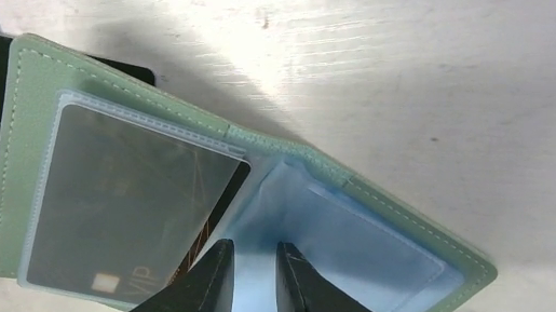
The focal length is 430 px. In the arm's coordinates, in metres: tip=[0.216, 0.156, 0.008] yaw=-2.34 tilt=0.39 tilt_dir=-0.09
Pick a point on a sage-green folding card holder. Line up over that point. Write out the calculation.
Sage-green folding card holder: pixel (380, 251)
Where the gripper would land: (253, 248)
Gap right in the image ≈ 0.043 m
Gap up in the image ≈ 0.008 m
Image right, in the arm's axes = (cos(yaw), sin(yaw)) = (cos(-2.34), sin(-2.34)) = (-0.696, -0.718)
Image up, in the arm's axes = (-sin(yaw), cos(yaw)) = (0.718, -0.696)
Move = gap right * image right + gap up * image up = 0.043 * (-0.696, -0.718) + 0.008 * (0.718, -0.696) = (-0.024, -0.036) m
Target = tip + move = (0.216, 0.156) + (-0.024, -0.036) = (0.192, 0.120) m
Length of the move = sqrt((-0.024)^2 + (-0.036)^2) = 0.043 m
Lined up before the move (within 0.02 m)? 0.043 >= 0.02, so no
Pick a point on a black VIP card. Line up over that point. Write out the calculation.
Black VIP card: pixel (136, 199)
Where the gripper would land: (253, 248)
Gap right in the image ≈ -0.034 m
Gap up in the image ≈ 0.024 m
Image right, in the arm's axes = (cos(yaw), sin(yaw)) = (cos(-2.34), sin(-2.34)) = (-0.696, -0.718)
Image up, in the arm's axes = (-sin(yaw), cos(yaw)) = (0.718, -0.696)
Move = gap right * image right + gap up * image up = -0.034 * (-0.696, -0.718) + 0.024 * (0.718, -0.696) = (0.041, 0.008) m
Target = tip + move = (0.216, 0.156) + (0.041, 0.008) = (0.257, 0.164) m
Length of the move = sqrt(0.041^2 + 0.008^2) = 0.042 m
Lined up before the move (within 0.02 m)? 0.042 >= 0.02, so no
